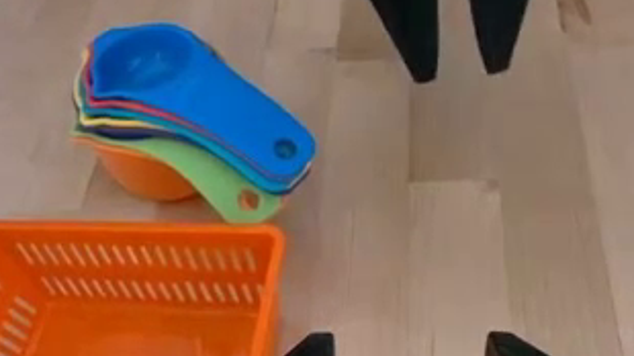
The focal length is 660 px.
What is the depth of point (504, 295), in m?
0.313
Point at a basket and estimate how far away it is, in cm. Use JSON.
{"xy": [76, 348], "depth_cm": 32.5}
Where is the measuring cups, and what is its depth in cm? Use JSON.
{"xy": [187, 121], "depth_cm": 31.3}
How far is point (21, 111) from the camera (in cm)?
43.7
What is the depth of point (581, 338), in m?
0.296
